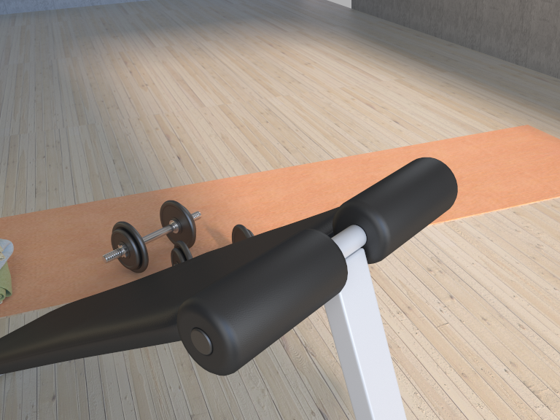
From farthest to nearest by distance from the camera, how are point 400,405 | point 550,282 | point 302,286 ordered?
point 550,282
point 400,405
point 302,286

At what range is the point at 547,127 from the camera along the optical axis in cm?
310

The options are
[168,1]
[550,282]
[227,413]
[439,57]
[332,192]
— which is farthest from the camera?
[168,1]

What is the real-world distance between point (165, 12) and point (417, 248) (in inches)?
208

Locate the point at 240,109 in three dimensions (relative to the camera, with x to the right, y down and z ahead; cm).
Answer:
(-22, -55, 360)

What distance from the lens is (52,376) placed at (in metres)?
1.64

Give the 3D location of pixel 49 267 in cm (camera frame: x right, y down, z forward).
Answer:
(-76, 19, 214)

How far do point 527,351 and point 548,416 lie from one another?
0.75 feet

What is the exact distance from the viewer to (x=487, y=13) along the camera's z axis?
4.37 metres

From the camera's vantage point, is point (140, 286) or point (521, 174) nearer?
point (140, 286)

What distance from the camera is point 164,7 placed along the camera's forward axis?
7000 millimetres

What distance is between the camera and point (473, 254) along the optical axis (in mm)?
2079

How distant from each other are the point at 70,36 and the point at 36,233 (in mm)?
3889

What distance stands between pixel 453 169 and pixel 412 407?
1.44 meters

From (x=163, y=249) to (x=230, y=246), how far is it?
1186mm

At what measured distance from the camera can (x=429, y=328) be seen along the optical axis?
1743 millimetres

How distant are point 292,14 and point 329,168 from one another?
3.87m

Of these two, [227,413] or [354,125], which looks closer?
[227,413]

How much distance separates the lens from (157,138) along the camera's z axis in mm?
3247

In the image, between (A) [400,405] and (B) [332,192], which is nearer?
(A) [400,405]

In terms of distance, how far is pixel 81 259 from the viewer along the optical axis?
7.13ft

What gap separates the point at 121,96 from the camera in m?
3.96

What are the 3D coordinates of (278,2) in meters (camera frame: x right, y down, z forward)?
(-0.01, -2.20, 6.93)
